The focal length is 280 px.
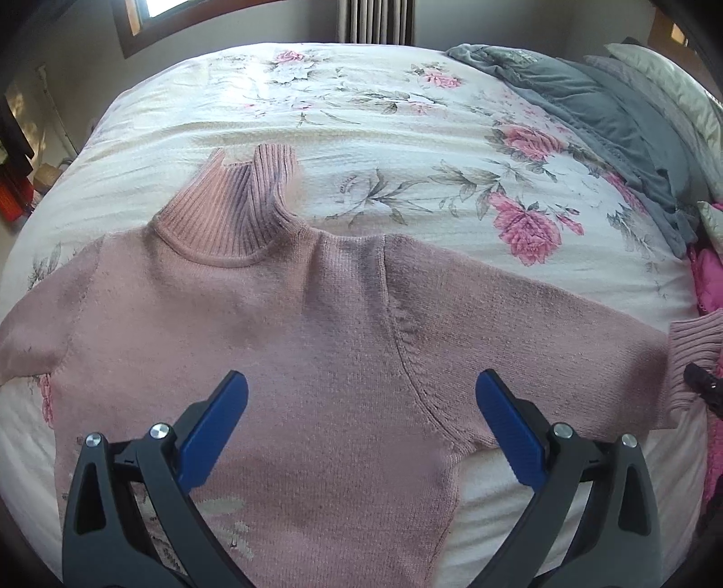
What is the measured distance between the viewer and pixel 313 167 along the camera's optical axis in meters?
0.296

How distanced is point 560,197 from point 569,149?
19.2 cm

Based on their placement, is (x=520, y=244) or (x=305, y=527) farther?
(x=520, y=244)

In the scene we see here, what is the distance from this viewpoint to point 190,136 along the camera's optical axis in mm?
314

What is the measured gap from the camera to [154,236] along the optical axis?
21.8cm

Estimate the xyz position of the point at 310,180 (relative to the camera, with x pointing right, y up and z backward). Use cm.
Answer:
(-5.9, 12.9, -28.6)

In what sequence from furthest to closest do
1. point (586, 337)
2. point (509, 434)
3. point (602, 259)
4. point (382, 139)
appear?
point (382, 139) > point (602, 259) > point (586, 337) > point (509, 434)

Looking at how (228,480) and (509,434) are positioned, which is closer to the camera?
(509,434)

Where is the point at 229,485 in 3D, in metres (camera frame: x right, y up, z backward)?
(-0.108, -0.152, -0.167)

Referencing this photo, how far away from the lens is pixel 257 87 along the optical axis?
0.451 m

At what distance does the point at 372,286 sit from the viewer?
226 mm

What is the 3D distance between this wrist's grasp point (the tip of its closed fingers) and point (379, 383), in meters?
0.078

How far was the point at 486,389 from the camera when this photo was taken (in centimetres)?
10.4

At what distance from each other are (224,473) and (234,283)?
167 mm

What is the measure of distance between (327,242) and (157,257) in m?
0.176

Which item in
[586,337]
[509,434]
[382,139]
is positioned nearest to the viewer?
[509,434]

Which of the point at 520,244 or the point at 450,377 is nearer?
the point at 450,377

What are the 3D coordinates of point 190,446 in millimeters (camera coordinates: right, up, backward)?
(-52, -45, -63)

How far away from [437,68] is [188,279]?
71.2 cm

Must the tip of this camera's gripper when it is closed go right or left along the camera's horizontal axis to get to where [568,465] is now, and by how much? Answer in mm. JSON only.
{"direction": "right", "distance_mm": 54}

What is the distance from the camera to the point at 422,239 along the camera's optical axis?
0.801 feet

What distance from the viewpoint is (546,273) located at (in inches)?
8.83

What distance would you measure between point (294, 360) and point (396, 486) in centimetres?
12.7

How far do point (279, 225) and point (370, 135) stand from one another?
0.646ft

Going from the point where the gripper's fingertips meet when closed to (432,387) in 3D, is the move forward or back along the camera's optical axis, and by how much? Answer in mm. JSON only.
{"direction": "forward", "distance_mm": 66}

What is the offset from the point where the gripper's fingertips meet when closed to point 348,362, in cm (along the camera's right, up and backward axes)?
(-1.2, -1.5, -7.8)

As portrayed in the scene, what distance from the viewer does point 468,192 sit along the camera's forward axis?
27.0 cm
